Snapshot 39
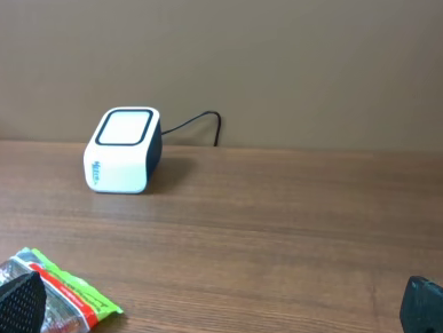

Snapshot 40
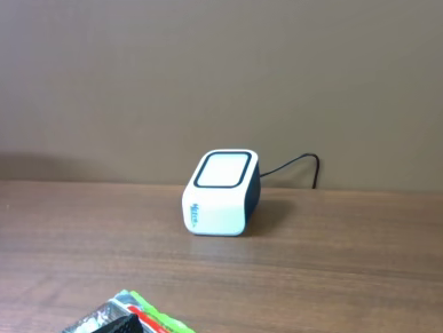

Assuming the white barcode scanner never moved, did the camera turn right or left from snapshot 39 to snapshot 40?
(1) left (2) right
1
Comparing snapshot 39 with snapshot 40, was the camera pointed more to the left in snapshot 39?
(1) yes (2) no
2
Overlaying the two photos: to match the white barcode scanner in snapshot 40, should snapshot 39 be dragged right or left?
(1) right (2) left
1
